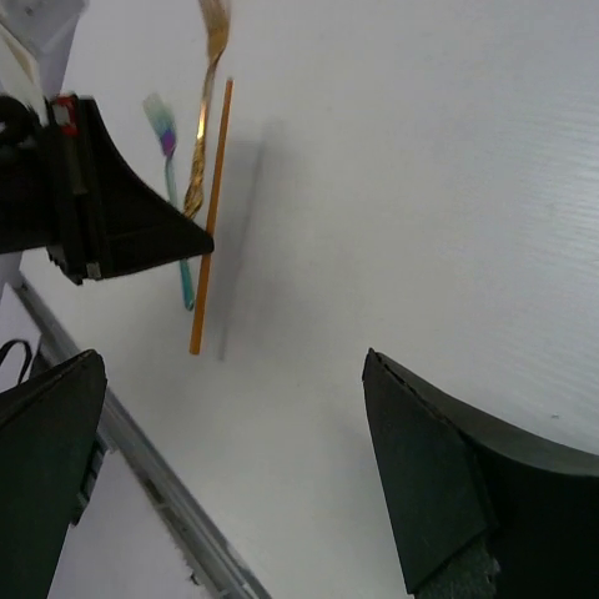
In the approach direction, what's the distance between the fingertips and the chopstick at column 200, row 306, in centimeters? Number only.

16.1

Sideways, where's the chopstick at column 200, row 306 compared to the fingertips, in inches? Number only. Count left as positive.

+1.5

